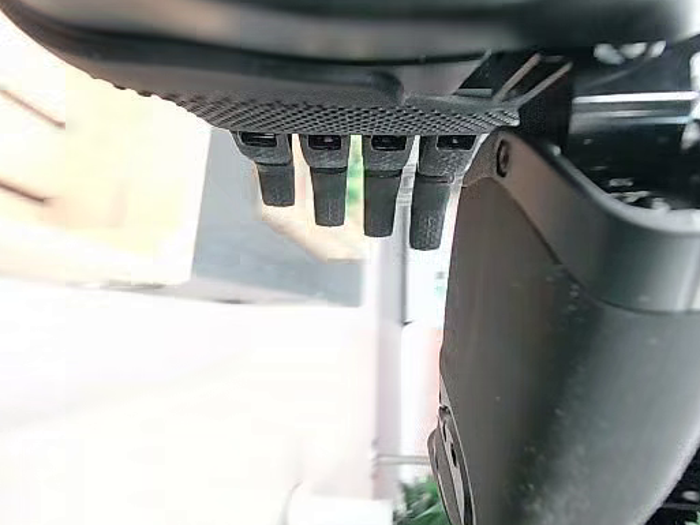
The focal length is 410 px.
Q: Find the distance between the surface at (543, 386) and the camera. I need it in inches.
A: The depth is 2.4 inches.
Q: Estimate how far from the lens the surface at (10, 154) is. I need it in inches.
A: 11.2 inches or so.
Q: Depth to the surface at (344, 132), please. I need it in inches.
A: Roughly 3.7 inches.
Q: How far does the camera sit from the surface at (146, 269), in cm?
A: That's 27.0 centimetres.
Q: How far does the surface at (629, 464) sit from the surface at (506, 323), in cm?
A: My estimate is 2.7 centimetres.
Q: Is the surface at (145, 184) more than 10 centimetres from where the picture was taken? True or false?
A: true
